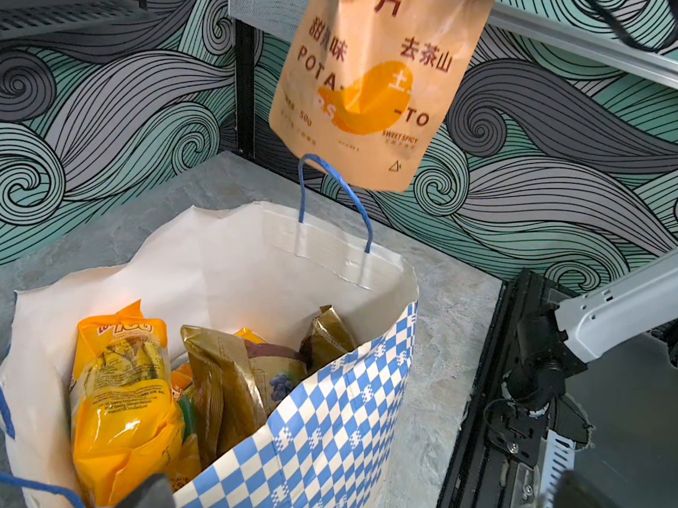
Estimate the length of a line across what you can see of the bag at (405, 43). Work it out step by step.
Actual span ≈ 15.0 cm
Edge pixels: (309, 4), (467, 68)
Apparent span = √((467 − 309)² + (68 − 4)²) = 170 px
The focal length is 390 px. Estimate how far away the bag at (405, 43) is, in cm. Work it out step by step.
Distance = focal length × actual span ÷ apparent span = 390 × 15.0 ÷ 170 = 34.4 cm
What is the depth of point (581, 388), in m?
0.637
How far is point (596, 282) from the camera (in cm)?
78.9
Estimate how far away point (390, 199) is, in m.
0.910
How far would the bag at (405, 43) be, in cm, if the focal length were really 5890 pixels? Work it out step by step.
Distance = focal length × actual span ÷ apparent span = 5890 × 15.0 ÷ 170 = 519.7 cm
